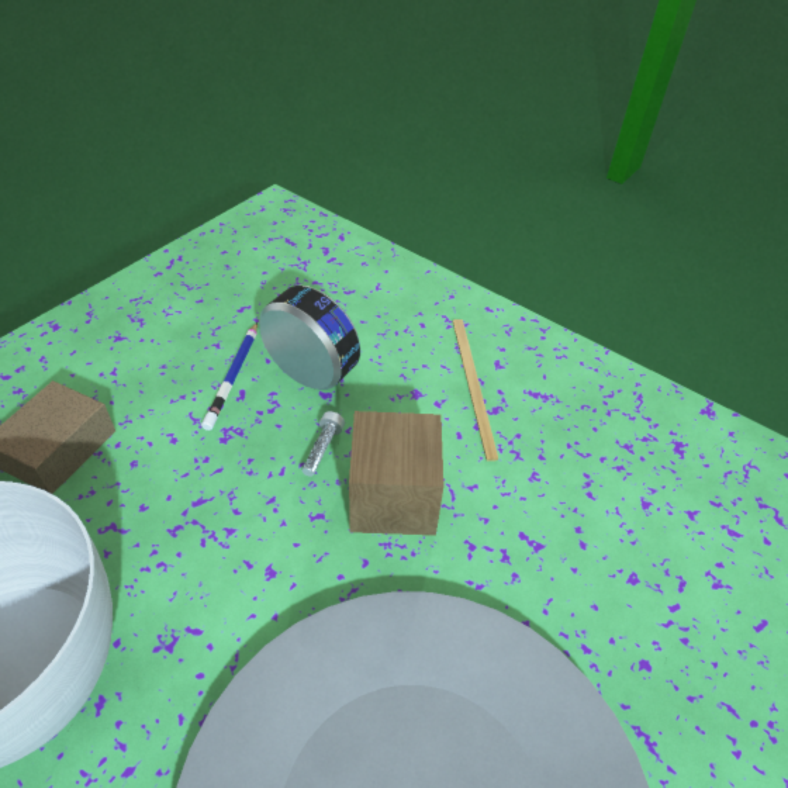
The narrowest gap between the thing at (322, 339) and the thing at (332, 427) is 1 inch.
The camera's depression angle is 48 deg.
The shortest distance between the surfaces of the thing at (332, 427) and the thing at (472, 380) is 4 inches.
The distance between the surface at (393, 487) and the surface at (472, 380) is 7 inches.
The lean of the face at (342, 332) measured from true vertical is 36 deg.
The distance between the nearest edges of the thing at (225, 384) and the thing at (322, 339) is 1 inch.
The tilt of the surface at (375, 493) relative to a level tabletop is 90 deg.
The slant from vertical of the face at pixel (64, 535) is 8 deg.
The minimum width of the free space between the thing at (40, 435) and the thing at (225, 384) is 3 inches.
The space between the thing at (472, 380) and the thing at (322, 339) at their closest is 4 inches.
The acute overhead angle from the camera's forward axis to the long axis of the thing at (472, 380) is 8 deg.
